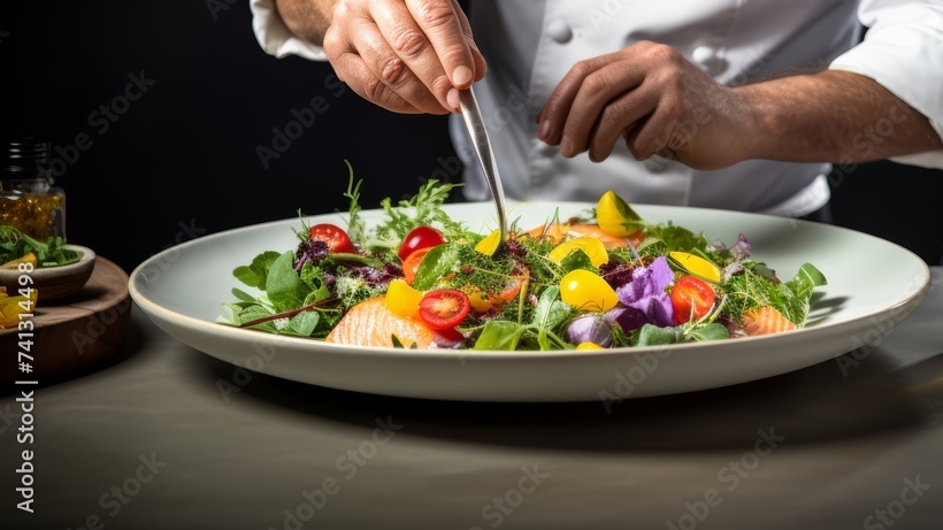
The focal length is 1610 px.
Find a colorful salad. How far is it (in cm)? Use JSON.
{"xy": [515, 281], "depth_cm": 88.3}
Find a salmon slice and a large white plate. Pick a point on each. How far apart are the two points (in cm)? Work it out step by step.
Salmon slice: at (380, 327), depth ≈ 84.5 cm
Large white plate: at (549, 374), depth ≈ 75.0 cm
Difference across the image ≈ 9.1 cm
Depth difference = 84.5 − 75.0 = 9.5 cm
Total distance = √(difference across the image² + depth difference²) = √(9.1² + 9.5²) = 13.2 cm
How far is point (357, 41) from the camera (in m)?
1.02
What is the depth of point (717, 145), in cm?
114.4
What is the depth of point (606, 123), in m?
1.07
